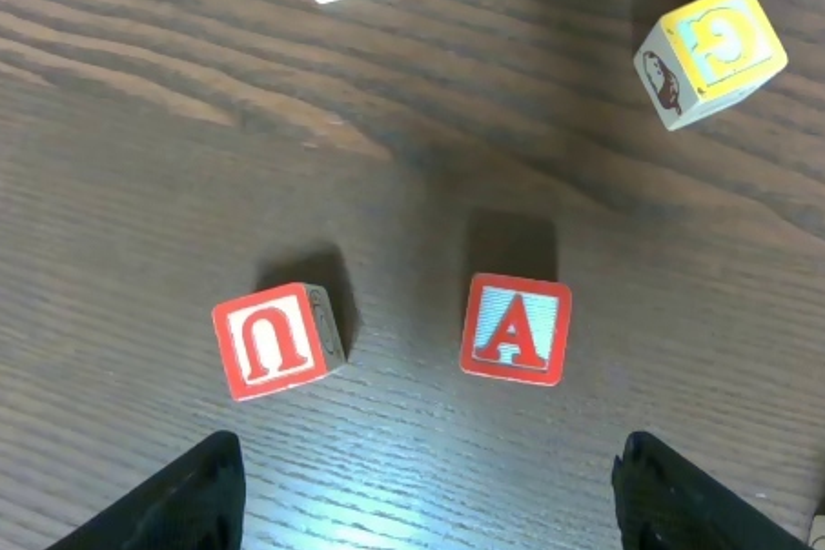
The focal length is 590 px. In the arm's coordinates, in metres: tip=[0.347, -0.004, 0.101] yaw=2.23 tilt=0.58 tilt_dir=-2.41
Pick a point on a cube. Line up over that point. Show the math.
Cube: at (281, 346)
Going straight down, the gripper lands at: (435, 393)
Error right in the image ≈ -0.046 m
Error up in the image ≈ 0.016 m
Image right, in the arm's axes = (cos(yaw), sin(yaw)) = (cos(2.23), sin(2.23)) = (-0.612, 0.790)
Image up, in the arm's axes = (-sin(yaw), cos(yaw)) = (-0.790, -0.612)
Move = error right × image right + error up × image up = -0.046 × (-0.612, 0.790) + 0.016 × (-0.790, -0.612) = (0.016, -0.046) m
Goal = tip + move = (0.347, -0.004) + (0.016, -0.046) = (0.363, -0.050) m
Distance to move = √(0.016² + (-0.046)²) = 0.049 m
Lined up before the move (within 0.02 m)? 0.049 ≥ 0.02, so no
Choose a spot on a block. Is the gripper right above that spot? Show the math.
Block: at (709, 55)
Going straight down, the gripper lands at: (435, 393)
Error right in the image ≈ 0.084 m
Error up in the image ≈ 0.105 m
Image right, in the arm's axes = (cos(yaw), sin(yaw)) = (cos(2.23), sin(2.23)) = (-0.612, 0.790)
Image up, in the arm's axes = (-sin(yaw), cos(yaw)) = (-0.790, -0.612)
Move = error right × image right + error up × image up = 0.084 × (-0.612, 0.790) + 0.105 × (-0.790, -0.612) = (-0.134, 0.002) m
Goal = tip + move = (0.347, -0.004) + (-0.134, 0.002) = (0.213, -0.002) m
Distance to move = √((-0.134)² + 0.002²) = 0.134 m
Lined up (within 0.02 m)? 0.134 ≥ 0.02, so no
